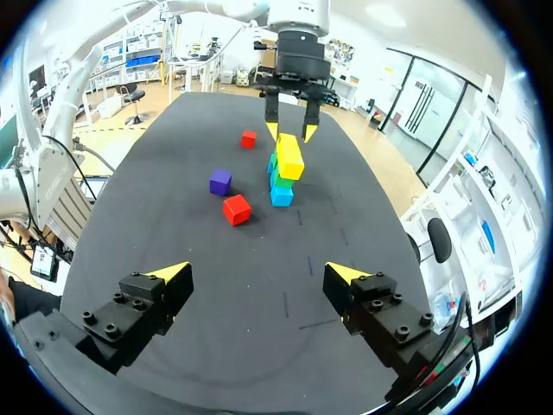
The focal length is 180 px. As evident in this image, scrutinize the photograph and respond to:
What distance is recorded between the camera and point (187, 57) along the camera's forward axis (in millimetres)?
1671

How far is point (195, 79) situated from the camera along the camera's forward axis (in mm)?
3217

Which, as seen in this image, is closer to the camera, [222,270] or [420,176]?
[222,270]

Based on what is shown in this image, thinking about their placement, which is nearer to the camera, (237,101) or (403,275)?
(403,275)

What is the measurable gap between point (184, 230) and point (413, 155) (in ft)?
13.964

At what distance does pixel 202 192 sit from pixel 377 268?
1.127 feet

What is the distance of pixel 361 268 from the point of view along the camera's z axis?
0.268 m

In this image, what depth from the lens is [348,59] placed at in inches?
123.51

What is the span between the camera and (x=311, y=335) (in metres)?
0.185

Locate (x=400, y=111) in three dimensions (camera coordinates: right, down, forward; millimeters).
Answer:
(3301, -2189, 3145)

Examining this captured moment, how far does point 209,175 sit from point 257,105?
1.448ft

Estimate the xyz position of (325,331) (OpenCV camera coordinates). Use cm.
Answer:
(8.1, 17.6, 19.1)

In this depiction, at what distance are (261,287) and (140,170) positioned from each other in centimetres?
31.7

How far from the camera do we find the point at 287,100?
2.293 m

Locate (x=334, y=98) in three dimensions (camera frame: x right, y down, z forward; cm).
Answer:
(170.0, -250.8, 373.0)

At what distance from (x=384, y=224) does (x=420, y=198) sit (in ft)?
4.174

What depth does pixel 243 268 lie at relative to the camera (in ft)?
0.771

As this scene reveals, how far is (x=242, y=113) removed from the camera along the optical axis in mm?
555

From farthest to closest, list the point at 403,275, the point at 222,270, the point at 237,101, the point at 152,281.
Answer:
the point at 237,101, the point at 403,275, the point at 222,270, the point at 152,281

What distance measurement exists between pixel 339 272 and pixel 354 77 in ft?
16.823

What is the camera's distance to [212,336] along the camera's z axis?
165 mm

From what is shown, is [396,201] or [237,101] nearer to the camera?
[237,101]

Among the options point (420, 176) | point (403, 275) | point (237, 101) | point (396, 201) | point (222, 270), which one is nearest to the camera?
point (222, 270)
